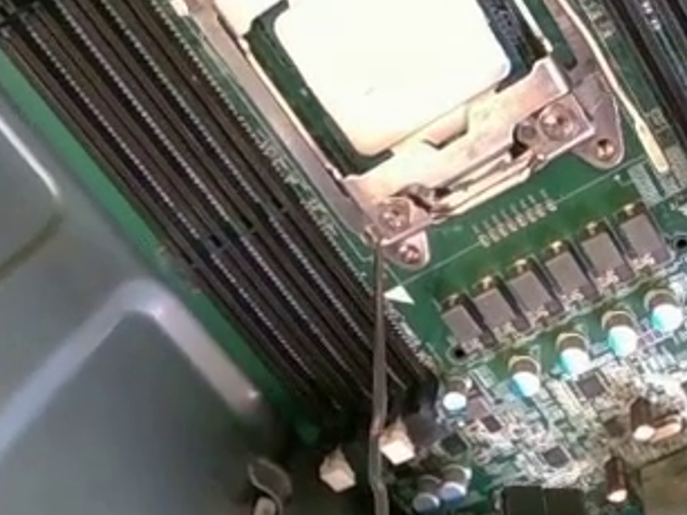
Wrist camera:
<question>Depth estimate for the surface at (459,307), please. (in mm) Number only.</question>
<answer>223</answer>
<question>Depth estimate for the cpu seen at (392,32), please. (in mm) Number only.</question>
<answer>195</answer>
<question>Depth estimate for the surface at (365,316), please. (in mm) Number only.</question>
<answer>235</answer>
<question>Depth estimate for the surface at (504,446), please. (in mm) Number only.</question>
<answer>250</answer>
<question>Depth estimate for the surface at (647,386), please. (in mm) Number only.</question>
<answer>230</answer>
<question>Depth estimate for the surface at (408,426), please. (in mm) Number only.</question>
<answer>230</answer>
